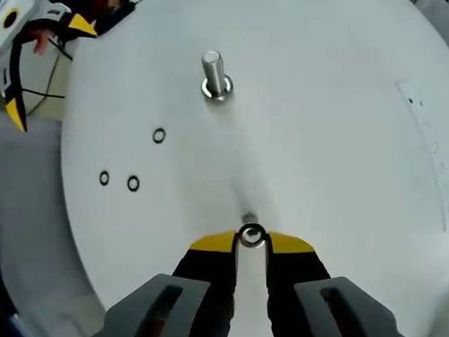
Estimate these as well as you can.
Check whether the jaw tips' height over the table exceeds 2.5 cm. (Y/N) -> Y
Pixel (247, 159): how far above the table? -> Measured up from the table, pixel (247, 159) is at 0.0 cm.
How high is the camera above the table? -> The lens's height over the table is 19.8 cm.
